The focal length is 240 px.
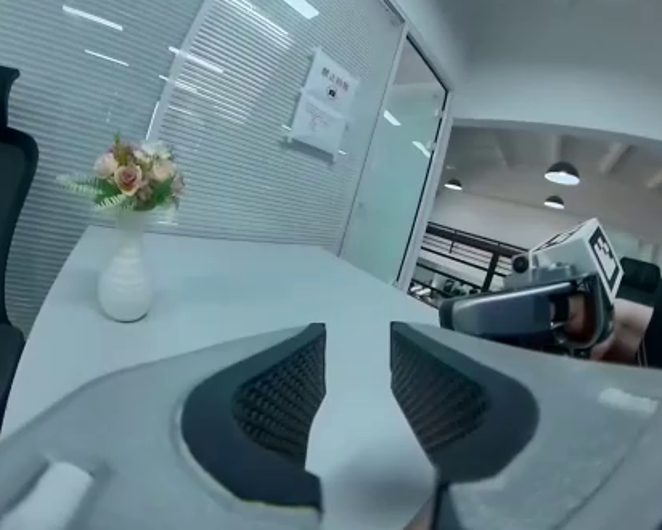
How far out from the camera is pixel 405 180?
1892 mm

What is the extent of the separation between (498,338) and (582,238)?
0.119 meters

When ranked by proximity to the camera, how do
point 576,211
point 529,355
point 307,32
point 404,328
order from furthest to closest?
point 576,211 > point 307,32 > point 404,328 > point 529,355

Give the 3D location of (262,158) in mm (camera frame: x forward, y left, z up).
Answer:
(1002, 316, 460)

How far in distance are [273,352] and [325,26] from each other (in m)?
1.445

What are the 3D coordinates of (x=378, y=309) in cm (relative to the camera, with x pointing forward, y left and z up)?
(75.5, -14.3, -14.0)

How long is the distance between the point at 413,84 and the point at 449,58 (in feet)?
2.157

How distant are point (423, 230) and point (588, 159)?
12.015 ft

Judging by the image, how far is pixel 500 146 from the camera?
11.514 feet

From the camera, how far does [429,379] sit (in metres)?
0.090

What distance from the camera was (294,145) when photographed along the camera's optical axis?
1.073m

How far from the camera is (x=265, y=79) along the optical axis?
847 millimetres

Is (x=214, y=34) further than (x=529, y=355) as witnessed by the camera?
Yes

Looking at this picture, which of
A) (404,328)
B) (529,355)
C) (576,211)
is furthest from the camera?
(576,211)

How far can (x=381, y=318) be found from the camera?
2.310 ft

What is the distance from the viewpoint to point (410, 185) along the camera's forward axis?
1958 mm

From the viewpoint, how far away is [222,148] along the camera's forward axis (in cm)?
87.8

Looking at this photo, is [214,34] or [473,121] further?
[473,121]

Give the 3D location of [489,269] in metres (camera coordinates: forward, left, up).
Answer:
(1.939, -1.411, -0.093)

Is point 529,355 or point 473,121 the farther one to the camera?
point 473,121

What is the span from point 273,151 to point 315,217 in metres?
0.434

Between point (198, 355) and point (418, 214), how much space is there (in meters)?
2.317

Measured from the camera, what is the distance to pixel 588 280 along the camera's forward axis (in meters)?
0.128
